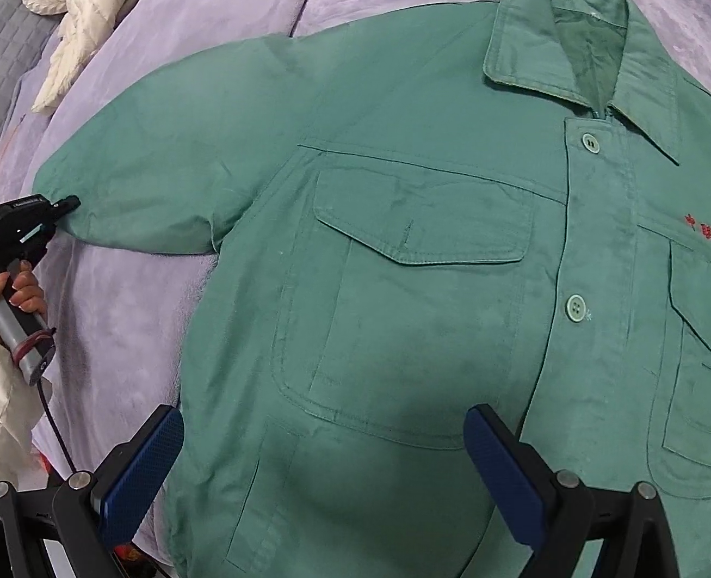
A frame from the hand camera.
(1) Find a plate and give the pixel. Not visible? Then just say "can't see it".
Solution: can't see it
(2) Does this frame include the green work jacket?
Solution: yep
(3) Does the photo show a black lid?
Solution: nope
